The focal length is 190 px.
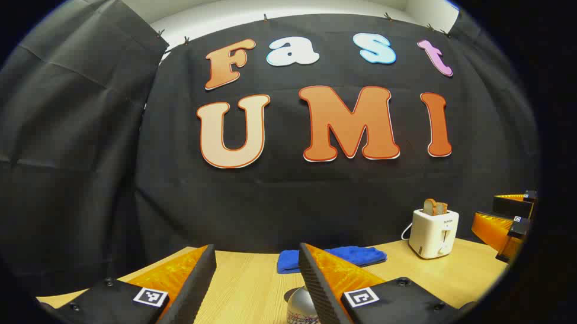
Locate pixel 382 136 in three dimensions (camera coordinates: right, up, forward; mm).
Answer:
(319, 98, 579)

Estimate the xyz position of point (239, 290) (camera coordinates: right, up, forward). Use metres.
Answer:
(-0.096, -0.337, 0.333)

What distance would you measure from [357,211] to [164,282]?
0.589 m

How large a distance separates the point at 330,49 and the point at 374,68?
0.201m

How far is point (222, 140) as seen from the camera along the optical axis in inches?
23.91

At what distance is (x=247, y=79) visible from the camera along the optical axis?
659mm

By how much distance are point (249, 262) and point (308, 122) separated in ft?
1.757

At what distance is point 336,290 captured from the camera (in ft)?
0.253

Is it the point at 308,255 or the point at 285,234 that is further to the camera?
the point at 285,234

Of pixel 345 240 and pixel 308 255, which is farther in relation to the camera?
pixel 345 240

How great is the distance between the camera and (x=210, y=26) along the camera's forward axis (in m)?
0.829

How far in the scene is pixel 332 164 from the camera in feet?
1.900

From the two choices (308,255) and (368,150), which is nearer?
(308,255)

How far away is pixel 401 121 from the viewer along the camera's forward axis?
0.587 m

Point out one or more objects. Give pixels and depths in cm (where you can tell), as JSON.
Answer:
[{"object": "white toaster", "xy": [433, 233]}, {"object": "crumpled blue cloth", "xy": [345, 253], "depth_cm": 49.3}]

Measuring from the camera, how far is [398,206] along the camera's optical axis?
56.7 cm

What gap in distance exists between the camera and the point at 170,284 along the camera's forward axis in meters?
0.068

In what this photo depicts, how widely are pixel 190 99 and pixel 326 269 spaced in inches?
31.50
